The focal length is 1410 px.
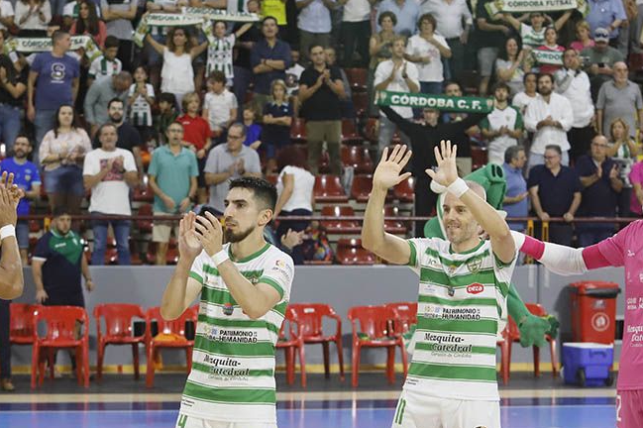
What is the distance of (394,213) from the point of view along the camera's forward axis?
66.8 feet

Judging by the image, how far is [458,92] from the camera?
20.3m

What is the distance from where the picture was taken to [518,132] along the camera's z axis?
2013 centimetres

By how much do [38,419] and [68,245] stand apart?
10.8 ft

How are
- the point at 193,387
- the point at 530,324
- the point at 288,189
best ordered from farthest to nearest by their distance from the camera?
the point at 288,189 > the point at 530,324 > the point at 193,387

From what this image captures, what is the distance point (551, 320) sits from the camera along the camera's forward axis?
15.9 meters

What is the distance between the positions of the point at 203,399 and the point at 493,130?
536 inches

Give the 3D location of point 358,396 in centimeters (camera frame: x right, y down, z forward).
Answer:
(43, 215, 1661)

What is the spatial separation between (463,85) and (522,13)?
1.64m

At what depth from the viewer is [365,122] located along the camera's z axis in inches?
884

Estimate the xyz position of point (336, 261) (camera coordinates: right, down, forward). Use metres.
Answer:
(0.20, 0.65, 19.46)

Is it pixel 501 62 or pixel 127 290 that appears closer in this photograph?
pixel 127 290

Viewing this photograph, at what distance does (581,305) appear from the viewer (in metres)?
19.3

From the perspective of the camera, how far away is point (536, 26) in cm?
2222

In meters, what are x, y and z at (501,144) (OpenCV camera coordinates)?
(2.53, -0.98, 20.05)

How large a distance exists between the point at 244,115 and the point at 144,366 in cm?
381

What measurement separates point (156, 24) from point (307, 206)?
13.6 feet

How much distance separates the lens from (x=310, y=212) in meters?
18.9

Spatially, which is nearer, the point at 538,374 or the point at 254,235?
the point at 254,235

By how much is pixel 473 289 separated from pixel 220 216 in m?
10.1

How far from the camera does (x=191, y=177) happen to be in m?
18.5

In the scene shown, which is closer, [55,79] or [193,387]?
[193,387]

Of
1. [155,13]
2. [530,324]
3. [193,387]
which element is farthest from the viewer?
[155,13]
